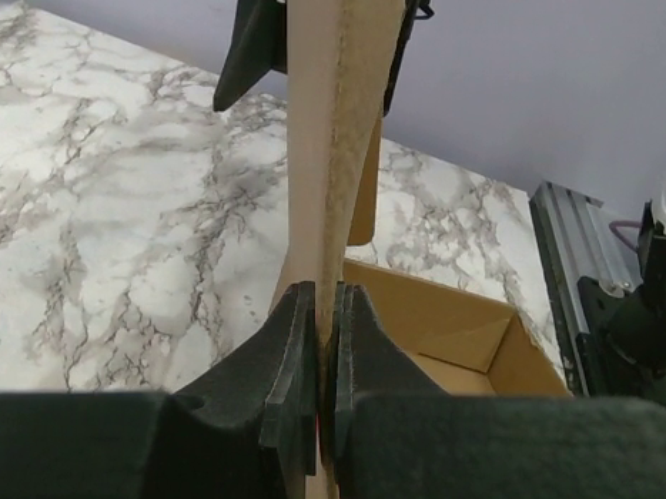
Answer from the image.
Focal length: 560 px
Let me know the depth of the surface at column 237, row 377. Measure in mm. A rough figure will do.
about 86 mm
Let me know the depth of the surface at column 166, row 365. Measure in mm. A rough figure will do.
about 368 mm
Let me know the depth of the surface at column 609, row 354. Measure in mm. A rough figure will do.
about 498 mm
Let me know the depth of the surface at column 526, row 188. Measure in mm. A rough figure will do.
about 774 mm
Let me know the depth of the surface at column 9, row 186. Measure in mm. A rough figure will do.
about 451 mm
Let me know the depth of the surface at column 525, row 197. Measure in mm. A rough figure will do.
about 727 mm
